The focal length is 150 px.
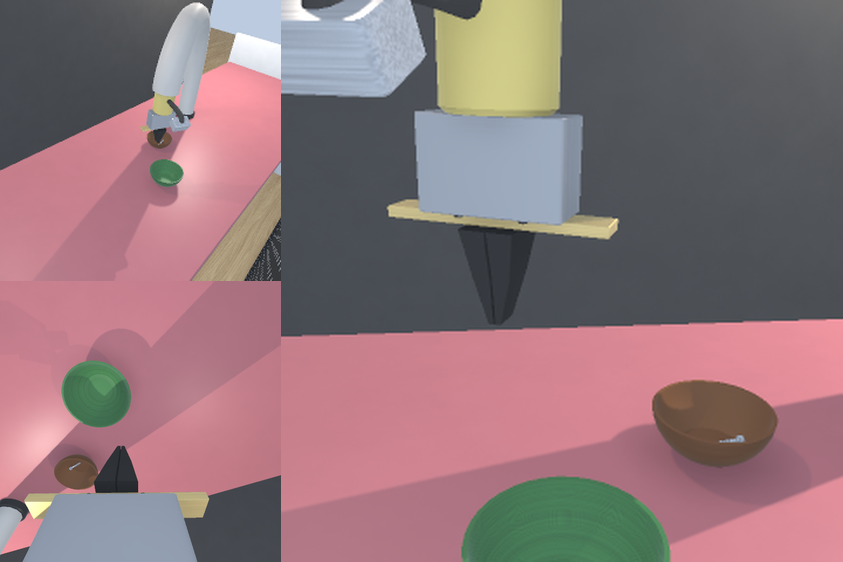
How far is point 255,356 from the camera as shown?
283 millimetres

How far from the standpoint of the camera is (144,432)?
338 mm

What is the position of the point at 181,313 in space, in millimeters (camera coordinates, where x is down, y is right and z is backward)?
(-170, 62, -242)

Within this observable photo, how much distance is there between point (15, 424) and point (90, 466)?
0.190m

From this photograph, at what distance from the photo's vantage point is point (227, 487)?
1.452ft

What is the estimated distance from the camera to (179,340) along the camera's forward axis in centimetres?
25.9

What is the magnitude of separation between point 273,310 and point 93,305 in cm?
28.1

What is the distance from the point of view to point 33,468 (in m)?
0.363

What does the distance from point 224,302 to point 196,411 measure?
0.182 metres

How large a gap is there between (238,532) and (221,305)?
2.260 feet

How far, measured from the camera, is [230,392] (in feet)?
1.016

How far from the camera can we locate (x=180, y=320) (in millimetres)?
246

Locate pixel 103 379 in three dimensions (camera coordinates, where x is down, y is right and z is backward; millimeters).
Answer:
(-78, -70, -273)

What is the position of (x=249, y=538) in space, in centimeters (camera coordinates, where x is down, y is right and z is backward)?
(39.6, 36.2, -53.6)

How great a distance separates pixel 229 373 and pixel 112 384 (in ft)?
0.722

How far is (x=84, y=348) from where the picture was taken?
250mm

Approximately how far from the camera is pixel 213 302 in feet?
0.785
